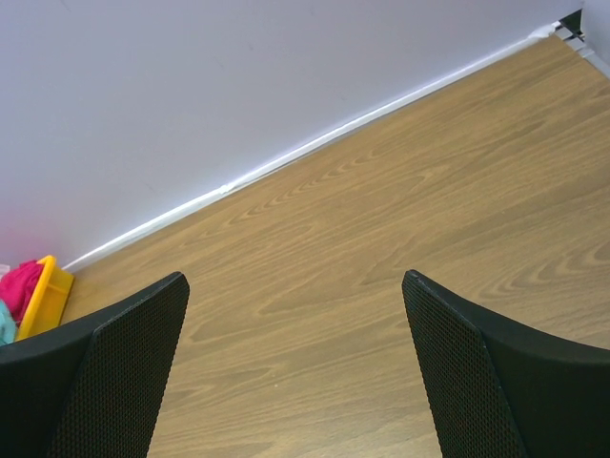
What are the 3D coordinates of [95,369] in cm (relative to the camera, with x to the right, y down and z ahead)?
(-4.9, 3.2, 8.6)

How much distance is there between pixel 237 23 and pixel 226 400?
17.27 inches

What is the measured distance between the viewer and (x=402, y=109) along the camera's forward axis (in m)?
0.52

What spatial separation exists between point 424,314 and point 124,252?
2.233 feet

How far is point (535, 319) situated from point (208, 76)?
46.6cm

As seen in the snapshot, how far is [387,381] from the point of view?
336 millimetres

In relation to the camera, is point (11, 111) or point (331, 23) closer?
point (331, 23)

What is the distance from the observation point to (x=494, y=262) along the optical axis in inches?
13.62

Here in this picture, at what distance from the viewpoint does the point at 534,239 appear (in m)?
0.34

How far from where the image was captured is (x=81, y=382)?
81 millimetres

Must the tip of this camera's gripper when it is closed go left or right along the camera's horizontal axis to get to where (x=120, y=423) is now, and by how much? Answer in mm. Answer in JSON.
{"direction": "left", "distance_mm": 43}

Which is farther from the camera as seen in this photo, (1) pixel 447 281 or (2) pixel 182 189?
(2) pixel 182 189

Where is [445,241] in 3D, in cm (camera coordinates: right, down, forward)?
(14.1, 1.1, 38.2)

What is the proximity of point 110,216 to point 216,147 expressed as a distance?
26.6 centimetres

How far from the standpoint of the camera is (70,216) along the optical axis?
0.68m

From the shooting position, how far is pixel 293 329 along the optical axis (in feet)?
1.37

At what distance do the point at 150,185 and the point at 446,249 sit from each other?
1.631 ft

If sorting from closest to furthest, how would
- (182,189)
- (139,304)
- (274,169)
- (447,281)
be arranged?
(139,304) → (447,281) → (274,169) → (182,189)

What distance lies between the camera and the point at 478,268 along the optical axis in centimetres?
35.0

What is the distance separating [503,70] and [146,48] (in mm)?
451

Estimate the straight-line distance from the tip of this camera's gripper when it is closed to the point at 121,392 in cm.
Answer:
7.1

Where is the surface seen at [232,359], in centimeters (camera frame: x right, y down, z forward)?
(-8.8, 15.0, 43.6)

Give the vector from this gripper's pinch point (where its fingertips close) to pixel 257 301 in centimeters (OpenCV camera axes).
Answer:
(-5.6, 6.8, 31.5)

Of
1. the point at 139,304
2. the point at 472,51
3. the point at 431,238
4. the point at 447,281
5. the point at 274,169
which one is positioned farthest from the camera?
the point at 274,169

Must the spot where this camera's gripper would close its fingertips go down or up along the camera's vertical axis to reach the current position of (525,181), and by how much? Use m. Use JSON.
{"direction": "up", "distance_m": 0.069}

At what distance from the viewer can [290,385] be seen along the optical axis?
1.251 feet

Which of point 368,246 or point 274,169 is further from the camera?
point 274,169
